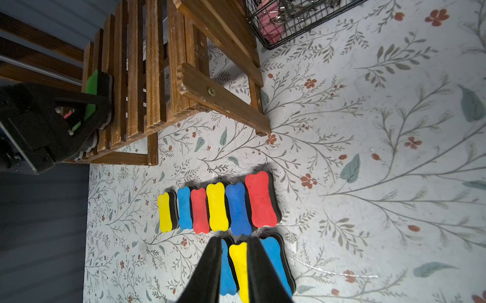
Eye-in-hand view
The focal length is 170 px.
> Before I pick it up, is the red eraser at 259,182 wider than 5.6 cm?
No
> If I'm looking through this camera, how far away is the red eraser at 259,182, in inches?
9.7 in
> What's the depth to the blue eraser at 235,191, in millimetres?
263 mm
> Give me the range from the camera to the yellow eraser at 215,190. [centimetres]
28.6 cm
